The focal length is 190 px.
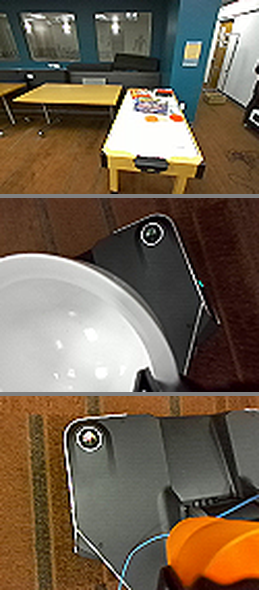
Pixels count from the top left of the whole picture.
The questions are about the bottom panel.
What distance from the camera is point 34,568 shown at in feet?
2.200

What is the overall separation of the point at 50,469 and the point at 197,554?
2.157ft

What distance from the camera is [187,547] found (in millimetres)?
125

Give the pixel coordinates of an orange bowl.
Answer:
(241,545)

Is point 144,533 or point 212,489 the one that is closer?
point 144,533

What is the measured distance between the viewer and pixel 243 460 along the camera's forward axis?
49.3cm

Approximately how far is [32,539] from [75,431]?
1.466 feet

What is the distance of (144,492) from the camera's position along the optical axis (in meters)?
0.421

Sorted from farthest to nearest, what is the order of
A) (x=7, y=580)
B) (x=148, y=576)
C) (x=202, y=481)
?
1. (x=7, y=580)
2. (x=202, y=481)
3. (x=148, y=576)

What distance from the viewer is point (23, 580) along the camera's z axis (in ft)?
2.186

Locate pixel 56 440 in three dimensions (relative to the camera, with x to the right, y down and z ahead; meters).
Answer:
(-0.254, -0.186, 0.678)

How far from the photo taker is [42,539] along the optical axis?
0.674 metres

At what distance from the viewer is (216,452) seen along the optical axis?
496 millimetres

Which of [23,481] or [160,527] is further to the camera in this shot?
[23,481]

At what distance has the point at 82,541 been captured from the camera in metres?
0.398

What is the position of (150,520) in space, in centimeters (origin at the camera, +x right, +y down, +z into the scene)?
(4.6, 6.2, 41.3)

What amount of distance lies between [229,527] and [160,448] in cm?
35.0

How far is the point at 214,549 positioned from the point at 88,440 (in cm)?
36.9
